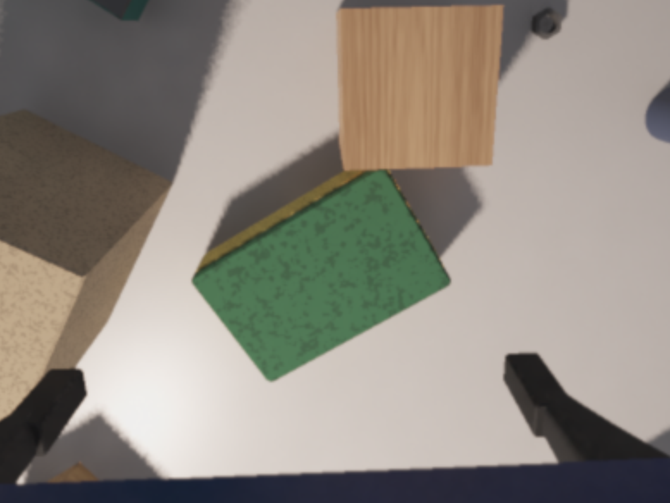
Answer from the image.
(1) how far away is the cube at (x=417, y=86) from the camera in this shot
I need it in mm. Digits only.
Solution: 176
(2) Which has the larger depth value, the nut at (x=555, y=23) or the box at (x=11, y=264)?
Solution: nut
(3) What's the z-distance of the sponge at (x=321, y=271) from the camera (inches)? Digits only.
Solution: 8.7
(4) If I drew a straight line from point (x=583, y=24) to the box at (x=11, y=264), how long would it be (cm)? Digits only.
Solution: 20.9
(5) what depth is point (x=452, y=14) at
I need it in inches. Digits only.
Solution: 6.6
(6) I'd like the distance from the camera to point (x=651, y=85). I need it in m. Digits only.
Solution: 0.224
